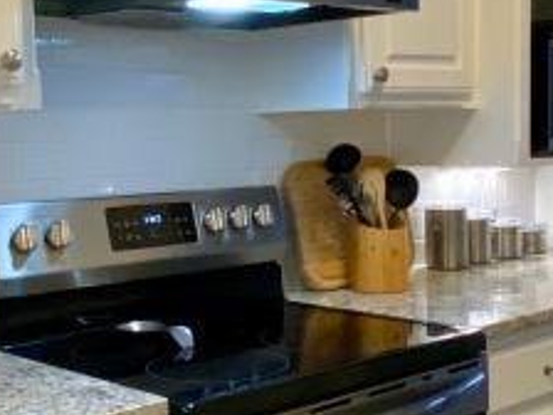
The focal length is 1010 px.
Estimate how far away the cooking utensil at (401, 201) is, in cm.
243.2
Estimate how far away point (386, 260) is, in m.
2.357
